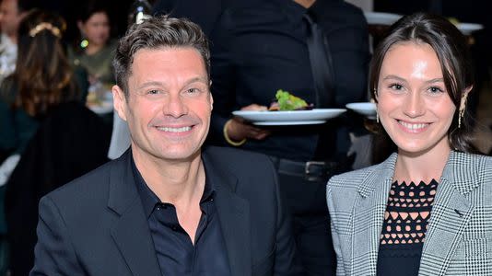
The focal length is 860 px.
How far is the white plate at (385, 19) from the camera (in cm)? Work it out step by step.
Edge pixels: (364, 14), (402, 16)
True span ≈ 17.4 cm
Span in pixels = √((402 - 364)² + (16 - 14)²) = 38 px
Depth = focal length · true span / span in pixels = 860 · 17.4 / 38 = 393.8 cm
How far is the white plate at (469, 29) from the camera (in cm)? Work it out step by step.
Edge pixels: (455, 25), (483, 27)
True span ≈ 13.8 cm
Span in pixels = √((483 - 455)² + (27 - 25)²) = 28 px
Depth = focal length · true span / span in pixels = 860 · 13.8 / 28 = 423.9 cm
